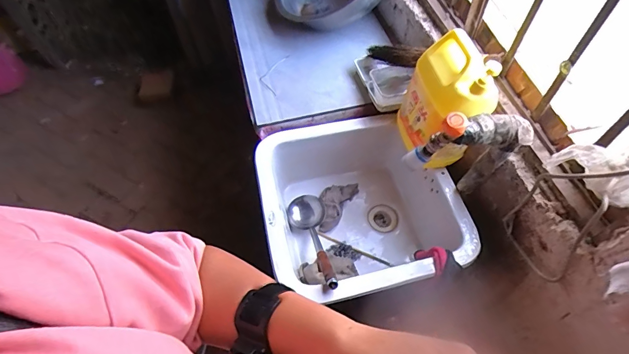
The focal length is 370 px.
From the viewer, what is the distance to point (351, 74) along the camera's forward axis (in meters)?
1.065

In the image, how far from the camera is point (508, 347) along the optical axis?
0.902 metres

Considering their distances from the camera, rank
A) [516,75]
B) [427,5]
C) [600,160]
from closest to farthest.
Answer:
[600,160]
[516,75]
[427,5]

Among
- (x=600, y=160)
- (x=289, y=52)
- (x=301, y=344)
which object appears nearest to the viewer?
(x=301, y=344)

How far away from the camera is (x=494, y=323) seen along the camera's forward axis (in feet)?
3.056

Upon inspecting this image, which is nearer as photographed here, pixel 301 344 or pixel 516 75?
pixel 301 344

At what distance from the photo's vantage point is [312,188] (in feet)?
3.720

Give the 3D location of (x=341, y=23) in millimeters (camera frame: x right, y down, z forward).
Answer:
(80, -448, 1095)

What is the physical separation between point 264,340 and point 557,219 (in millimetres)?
626

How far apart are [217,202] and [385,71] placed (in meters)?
1.235

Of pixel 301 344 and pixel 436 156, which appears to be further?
pixel 436 156

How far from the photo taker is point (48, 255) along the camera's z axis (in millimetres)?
213

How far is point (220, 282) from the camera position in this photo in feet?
1.142

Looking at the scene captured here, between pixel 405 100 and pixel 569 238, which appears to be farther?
pixel 405 100

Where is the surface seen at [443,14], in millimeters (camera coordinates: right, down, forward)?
(346, -435, 1003)

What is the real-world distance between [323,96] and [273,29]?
407 mm

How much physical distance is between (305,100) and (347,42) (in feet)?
0.945

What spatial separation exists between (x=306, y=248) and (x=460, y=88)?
0.545 metres

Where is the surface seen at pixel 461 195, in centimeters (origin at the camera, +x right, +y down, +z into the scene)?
(35.4, 4.4, 90.1)

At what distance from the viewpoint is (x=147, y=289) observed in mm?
274

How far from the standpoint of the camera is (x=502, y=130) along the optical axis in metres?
0.697

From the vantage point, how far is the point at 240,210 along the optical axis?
1966 mm

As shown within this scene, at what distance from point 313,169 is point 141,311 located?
2.801 feet
